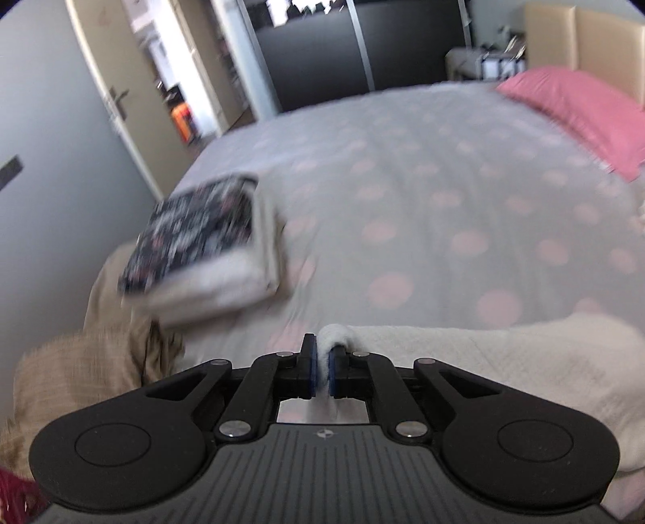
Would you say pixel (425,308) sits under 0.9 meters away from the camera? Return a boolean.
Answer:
true
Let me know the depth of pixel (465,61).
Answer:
The depth is 1.48 meters.
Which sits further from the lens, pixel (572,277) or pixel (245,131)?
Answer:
pixel (245,131)
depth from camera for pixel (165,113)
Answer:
About 2.07 meters.
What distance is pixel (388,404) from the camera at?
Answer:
0.07 meters.
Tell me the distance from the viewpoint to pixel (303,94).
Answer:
2.18 meters, roughly.
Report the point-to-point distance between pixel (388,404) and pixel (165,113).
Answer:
I get 2.79 meters.
